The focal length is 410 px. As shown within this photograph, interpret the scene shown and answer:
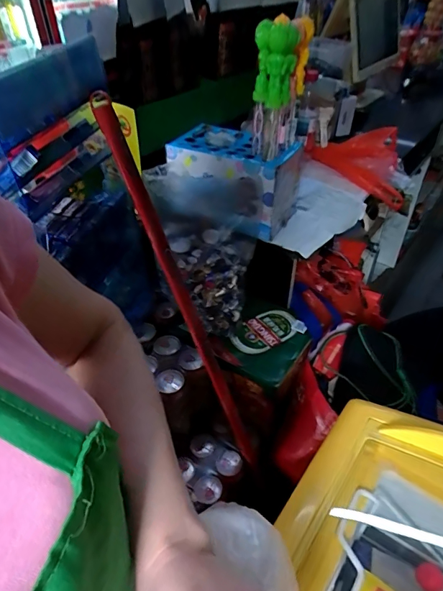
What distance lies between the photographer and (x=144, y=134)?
820 millimetres

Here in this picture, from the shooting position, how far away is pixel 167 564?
0.792 feet

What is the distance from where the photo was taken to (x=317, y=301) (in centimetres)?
95.1

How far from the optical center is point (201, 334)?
0.64m

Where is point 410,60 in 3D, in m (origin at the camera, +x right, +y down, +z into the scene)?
(0.779, -0.965, 1.665)

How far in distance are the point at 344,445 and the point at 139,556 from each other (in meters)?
0.34

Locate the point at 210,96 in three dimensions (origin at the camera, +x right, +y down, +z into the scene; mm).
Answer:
(-25, -444, 904)

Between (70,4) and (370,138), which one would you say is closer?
(370,138)

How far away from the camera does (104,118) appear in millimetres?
453

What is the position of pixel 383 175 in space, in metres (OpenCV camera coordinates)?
(0.406, -0.300, 1.014)

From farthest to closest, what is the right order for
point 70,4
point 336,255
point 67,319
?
point 70,4
point 336,255
point 67,319

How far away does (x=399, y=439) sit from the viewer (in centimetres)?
50.3

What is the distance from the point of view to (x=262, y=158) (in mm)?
723

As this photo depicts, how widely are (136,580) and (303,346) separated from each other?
0.62 m

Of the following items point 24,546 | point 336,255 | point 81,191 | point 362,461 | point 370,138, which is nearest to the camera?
point 24,546

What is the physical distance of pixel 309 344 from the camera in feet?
2.66

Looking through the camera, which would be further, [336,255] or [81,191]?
[336,255]

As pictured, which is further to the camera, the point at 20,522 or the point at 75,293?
the point at 75,293

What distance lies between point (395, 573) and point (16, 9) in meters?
2.51

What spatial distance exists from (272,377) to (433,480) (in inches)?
12.78

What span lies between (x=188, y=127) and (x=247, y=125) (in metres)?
0.16

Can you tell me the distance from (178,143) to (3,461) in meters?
0.70

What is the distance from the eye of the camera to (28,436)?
18.5 cm
